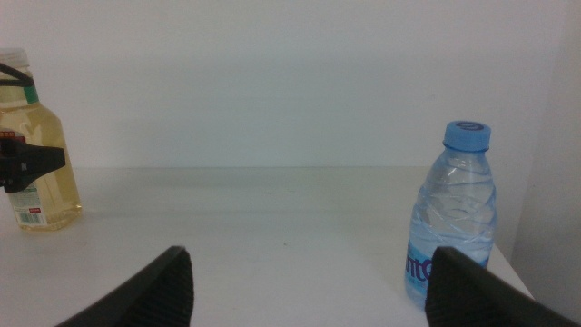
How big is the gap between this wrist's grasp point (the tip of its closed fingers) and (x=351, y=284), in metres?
0.294

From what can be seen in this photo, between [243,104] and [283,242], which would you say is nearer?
[283,242]

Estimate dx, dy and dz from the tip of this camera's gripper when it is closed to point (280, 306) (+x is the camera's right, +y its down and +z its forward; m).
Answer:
(-0.011, 0.094, 0.249)

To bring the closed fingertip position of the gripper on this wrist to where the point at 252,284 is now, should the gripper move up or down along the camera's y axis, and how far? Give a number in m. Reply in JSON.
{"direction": "down", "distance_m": 0.083}

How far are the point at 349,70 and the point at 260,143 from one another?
176 mm

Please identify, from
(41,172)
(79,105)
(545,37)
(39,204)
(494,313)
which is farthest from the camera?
(79,105)

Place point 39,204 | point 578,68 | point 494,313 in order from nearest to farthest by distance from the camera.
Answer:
point 494,313, point 39,204, point 578,68

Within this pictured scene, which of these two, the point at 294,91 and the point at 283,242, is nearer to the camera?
the point at 283,242

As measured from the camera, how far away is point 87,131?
0.649 meters

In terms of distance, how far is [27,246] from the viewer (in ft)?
1.541

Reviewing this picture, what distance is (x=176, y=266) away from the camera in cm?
10.4

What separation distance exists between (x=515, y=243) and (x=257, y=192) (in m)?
0.453

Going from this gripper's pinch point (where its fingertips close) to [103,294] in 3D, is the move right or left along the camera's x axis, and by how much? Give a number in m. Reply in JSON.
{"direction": "left", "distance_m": 0.178}

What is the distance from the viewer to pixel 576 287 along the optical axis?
21.11 inches

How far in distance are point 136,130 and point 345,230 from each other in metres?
0.367

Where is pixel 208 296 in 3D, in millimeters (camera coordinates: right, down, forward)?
(-71, 122, 383)

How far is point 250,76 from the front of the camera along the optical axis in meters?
0.603

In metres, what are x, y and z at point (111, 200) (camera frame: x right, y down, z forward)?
(-0.241, 0.048, 0.574)

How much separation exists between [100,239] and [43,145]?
12.2 cm

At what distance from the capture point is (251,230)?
0.491 metres

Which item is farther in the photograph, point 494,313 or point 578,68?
point 578,68

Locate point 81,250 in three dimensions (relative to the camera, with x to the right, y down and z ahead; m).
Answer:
(-0.227, 0.094, 0.461)

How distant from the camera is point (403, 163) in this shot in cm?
65.6

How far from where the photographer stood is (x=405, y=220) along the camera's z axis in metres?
0.508

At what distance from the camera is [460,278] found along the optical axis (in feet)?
0.318

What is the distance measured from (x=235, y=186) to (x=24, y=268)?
278mm

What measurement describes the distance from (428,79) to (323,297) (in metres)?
0.371
